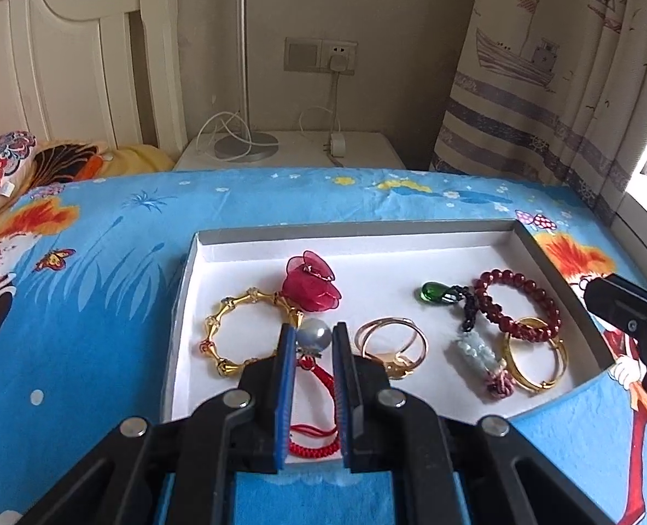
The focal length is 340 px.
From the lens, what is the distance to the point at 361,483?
150 millimetres

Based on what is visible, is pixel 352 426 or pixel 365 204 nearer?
pixel 352 426

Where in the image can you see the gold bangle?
(534,361)

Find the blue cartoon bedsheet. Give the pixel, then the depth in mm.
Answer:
[86, 318], 208 mm

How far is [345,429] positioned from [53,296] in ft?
0.887

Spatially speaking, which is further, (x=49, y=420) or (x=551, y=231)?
(x=551, y=231)

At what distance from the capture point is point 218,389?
18.2 cm

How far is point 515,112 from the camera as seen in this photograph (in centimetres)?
49.9

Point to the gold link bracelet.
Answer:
(239,330)

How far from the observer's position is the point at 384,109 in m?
0.811

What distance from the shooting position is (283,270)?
25.5 cm

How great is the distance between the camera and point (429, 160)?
2.997 ft

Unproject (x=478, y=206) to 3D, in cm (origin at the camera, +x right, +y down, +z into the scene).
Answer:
(17.6, -6.2, 34.9)

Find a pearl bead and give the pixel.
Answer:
[314,334]

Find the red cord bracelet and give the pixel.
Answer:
(312,434)

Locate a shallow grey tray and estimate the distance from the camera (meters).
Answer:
(561,285), 0.230 meters

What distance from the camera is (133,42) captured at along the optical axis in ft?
1.921

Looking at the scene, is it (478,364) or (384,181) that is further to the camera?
(384,181)

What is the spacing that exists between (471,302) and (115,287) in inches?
10.74

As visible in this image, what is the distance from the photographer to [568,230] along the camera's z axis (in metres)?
0.339

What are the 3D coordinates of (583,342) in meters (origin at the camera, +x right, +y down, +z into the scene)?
(0.204, 0.065, 0.201)

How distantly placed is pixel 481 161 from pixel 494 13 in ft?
0.972

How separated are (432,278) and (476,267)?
4.8 cm
